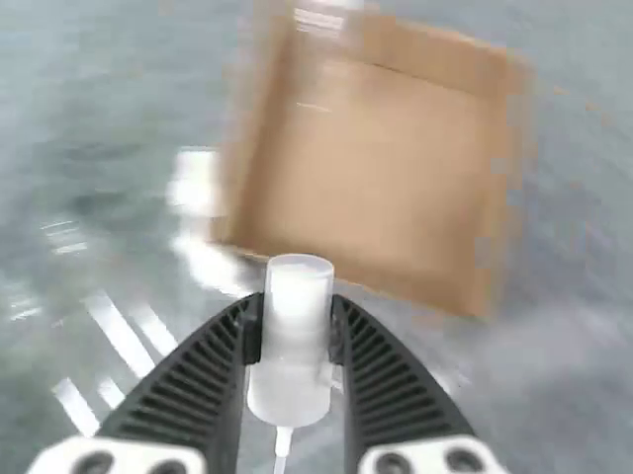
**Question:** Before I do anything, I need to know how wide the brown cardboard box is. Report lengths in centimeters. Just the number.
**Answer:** 19

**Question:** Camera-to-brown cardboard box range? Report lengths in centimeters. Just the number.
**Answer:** 32

